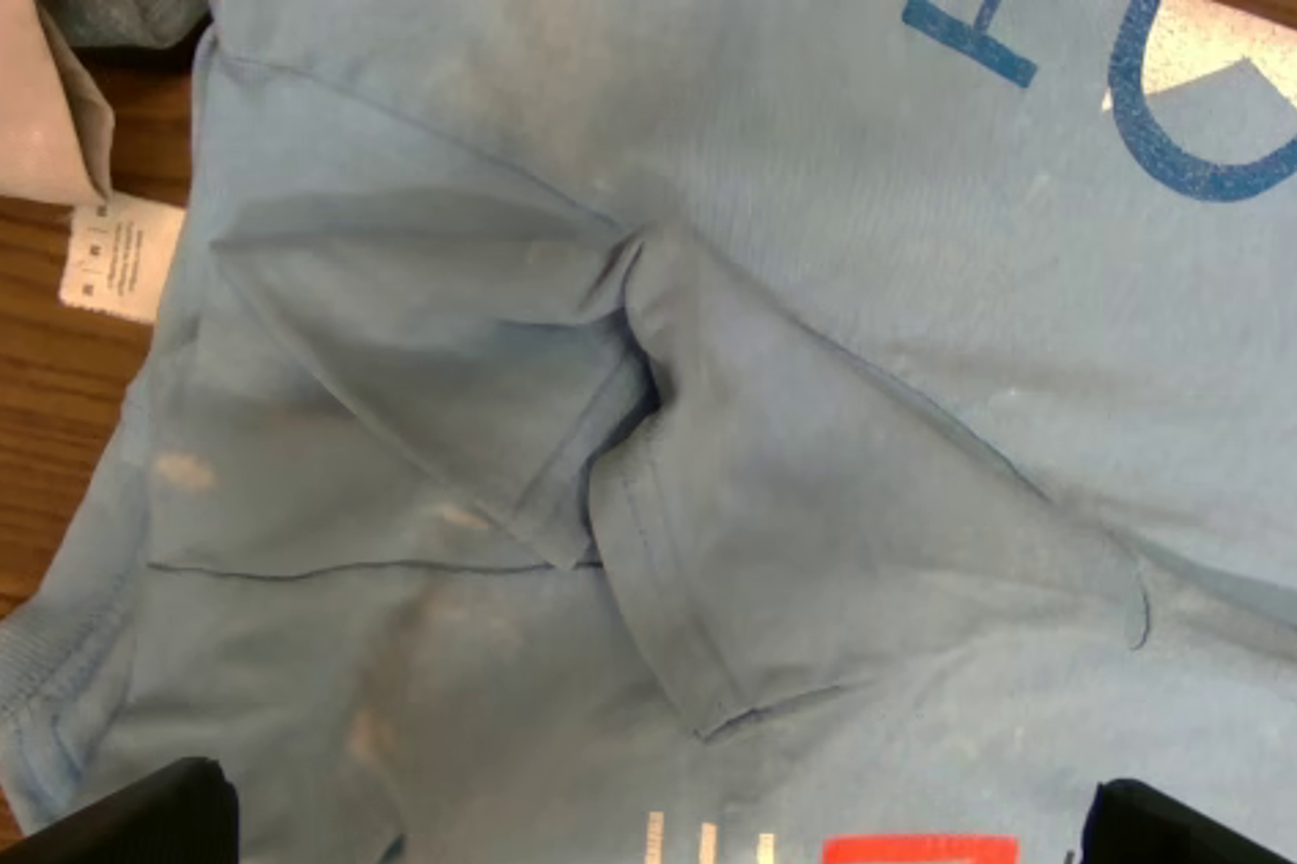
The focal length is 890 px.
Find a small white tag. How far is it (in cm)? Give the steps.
Location: (124, 231)
Edges: (104, 311), (132, 199)
Apparent size = √((132 - 104)² + (311 - 199)²) = 115 px
Actual size ≈ 2.6 cm
Distance from the camera = focal length × actual size / apparent size = 890 × 2.6 / 115 = 20.1 cm
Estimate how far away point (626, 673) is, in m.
0.22
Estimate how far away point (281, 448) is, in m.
0.20
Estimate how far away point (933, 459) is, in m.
0.21
